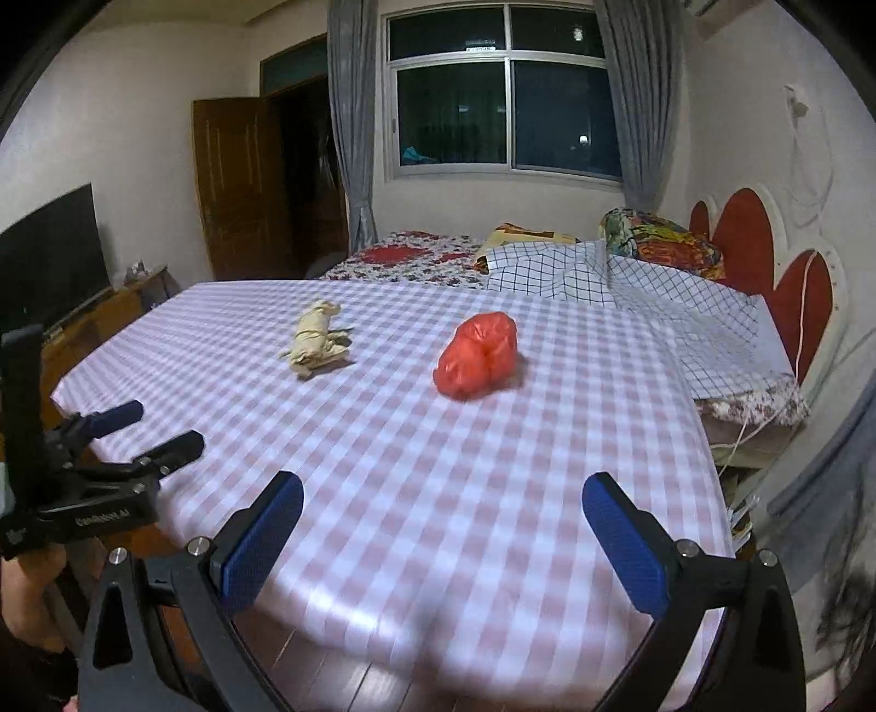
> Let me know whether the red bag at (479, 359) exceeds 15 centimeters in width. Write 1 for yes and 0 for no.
0
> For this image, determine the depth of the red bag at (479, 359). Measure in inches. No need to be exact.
12 inches
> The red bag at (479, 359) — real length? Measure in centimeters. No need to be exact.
10 centimeters
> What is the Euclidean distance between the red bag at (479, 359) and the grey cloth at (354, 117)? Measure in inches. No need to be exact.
90 inches
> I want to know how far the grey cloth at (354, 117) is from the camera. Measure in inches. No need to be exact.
67 inches
